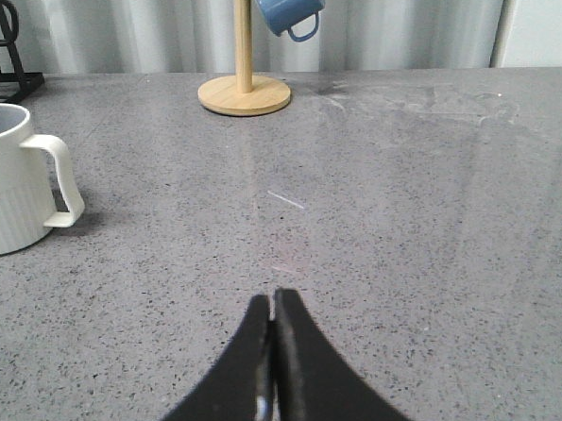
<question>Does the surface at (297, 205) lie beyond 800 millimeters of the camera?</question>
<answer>No.</answer>
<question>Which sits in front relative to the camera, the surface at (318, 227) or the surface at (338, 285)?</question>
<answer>The surface at (338, 285).</answer>
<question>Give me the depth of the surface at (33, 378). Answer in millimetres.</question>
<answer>260 millimeters.</answer>
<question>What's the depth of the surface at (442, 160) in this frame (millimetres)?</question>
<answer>467 millimeters.</answer>
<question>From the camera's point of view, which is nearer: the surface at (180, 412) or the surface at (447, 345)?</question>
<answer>The surface at (180, 412).</answer>
